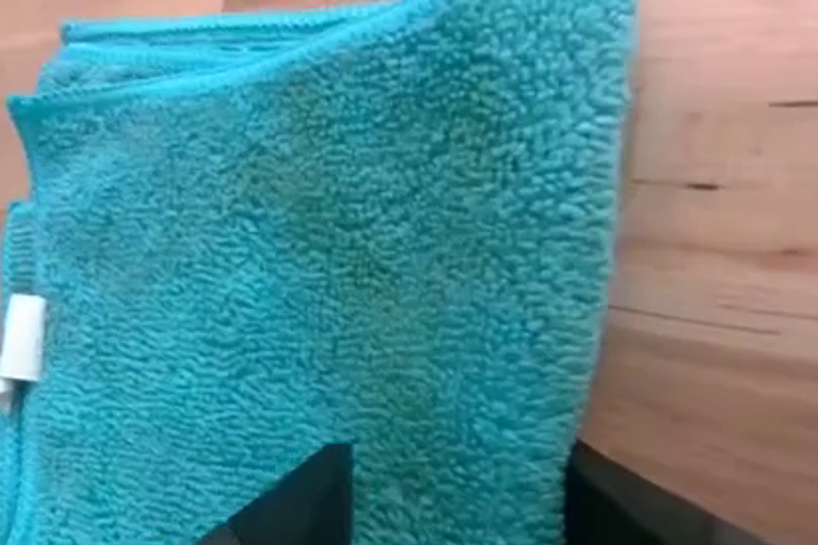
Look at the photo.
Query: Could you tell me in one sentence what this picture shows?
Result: A folded turquoise towel lies on a wooden surface, with the dark tips of a gripper at the bottom edge of the view.
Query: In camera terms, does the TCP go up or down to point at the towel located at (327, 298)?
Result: up
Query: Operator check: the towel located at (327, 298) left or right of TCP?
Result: left
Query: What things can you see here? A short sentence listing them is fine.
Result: I can see a folded turquoise cloth with a white tag, a wooden surface, and two dark gripper fingers.
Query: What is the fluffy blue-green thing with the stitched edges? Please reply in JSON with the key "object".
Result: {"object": "towel"}
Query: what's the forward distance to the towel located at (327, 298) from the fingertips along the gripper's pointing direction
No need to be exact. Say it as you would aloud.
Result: two centimetres
